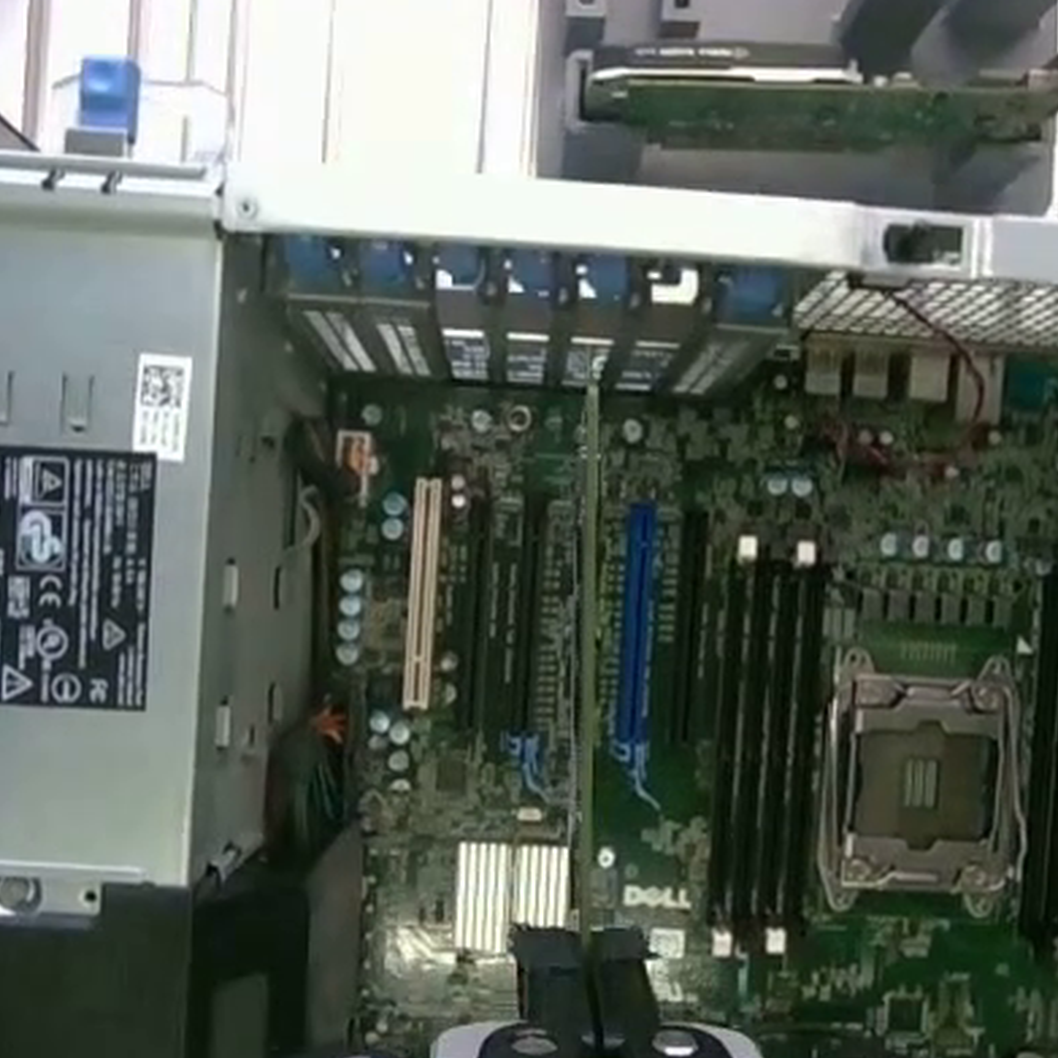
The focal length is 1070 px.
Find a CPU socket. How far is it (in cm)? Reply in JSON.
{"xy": [921, 794], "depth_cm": 41.4}
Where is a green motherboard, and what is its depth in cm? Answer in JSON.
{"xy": [799, 723], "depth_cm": 41.2}
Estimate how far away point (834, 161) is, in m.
0.421
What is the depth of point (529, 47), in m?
0.425
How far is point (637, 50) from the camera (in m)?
0.349
